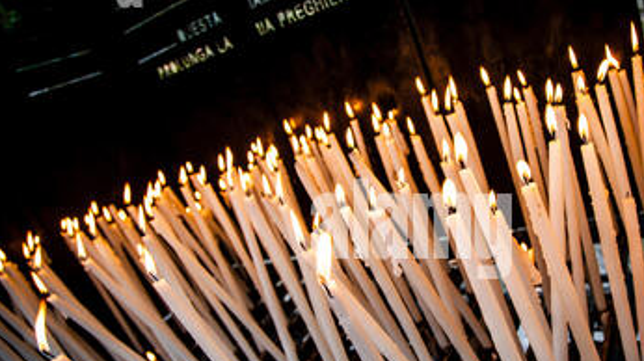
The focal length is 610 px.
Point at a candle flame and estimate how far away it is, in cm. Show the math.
Pixel: (41, 330)
Opposite edges: (41, 300), (43, 354)
Apparent size = √((43 - 41)² + (354 - 300)²) = 54 px
Real size ≈ 4.5 cm
Distance = focal length · real size / apparent size = 610 · 4.5 / 54 = 50.8 cm
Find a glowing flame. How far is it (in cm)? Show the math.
Pixel: (324, 257)
Opposite edges: (322, 281), (324, 231)
Apparent size = √((324 - 322)² + (281 - 231)²) = 50 px
Real size ≈ 3.5 cm
Distance = focal length · real size / apparent size = 610 · 3.5 / 50 = 42.7 cm
